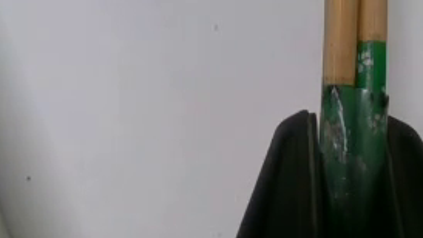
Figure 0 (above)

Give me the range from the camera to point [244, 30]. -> 22 centimeters.
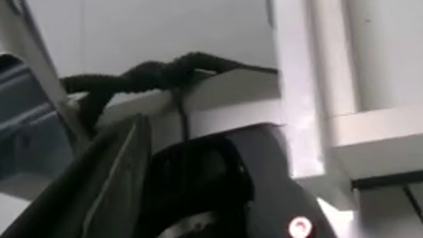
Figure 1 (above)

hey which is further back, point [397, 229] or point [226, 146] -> Point [226, 146].
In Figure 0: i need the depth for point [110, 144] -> 22 centimeters.
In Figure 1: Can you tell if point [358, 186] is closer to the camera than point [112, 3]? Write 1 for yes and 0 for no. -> 1
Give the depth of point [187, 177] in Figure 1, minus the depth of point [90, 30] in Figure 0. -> 43 centimeters.
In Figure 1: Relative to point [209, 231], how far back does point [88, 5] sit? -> 39 centimeters.
